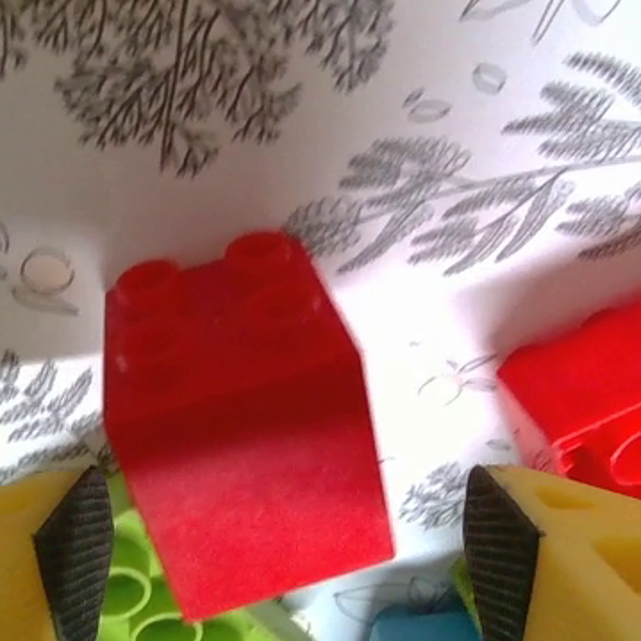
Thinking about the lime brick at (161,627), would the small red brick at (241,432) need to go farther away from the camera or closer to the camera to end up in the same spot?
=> farther
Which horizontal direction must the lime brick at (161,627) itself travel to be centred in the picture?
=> right
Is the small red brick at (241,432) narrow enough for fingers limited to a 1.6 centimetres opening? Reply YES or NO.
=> NO.
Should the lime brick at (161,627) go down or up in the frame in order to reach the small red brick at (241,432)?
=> up
